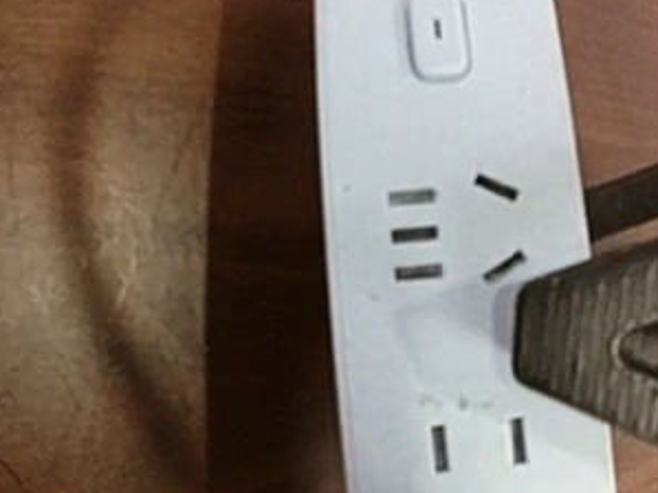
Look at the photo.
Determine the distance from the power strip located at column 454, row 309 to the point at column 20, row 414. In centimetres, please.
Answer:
Around 8.0 centimetres.
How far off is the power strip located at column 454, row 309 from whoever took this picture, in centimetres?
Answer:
Around 11.6 centimetres.
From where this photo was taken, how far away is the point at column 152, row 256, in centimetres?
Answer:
Around 14.3 centimetres.
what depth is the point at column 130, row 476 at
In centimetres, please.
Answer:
Around 13.5 centimetres.
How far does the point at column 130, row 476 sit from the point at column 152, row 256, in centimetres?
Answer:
Around 4.2 centimetres.
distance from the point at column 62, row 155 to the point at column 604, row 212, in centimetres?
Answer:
Around 10.9 centimetres.
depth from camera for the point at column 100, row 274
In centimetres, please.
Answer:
Around 13.7 centimetres.
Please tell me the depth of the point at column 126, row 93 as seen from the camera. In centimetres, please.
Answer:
Around 14.3 centimetres.
